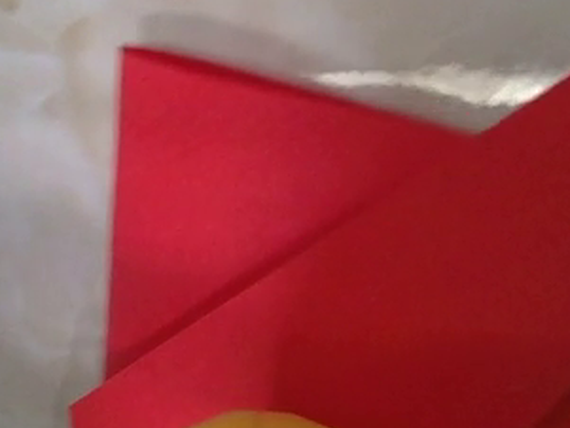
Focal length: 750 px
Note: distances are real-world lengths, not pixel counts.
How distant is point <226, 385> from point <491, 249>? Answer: 4.3 centimeters
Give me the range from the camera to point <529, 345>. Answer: 7.7 centimeters
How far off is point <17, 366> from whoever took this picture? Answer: 14.5 centimeters
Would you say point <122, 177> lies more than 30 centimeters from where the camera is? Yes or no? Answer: no
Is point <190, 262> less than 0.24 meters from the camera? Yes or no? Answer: yes
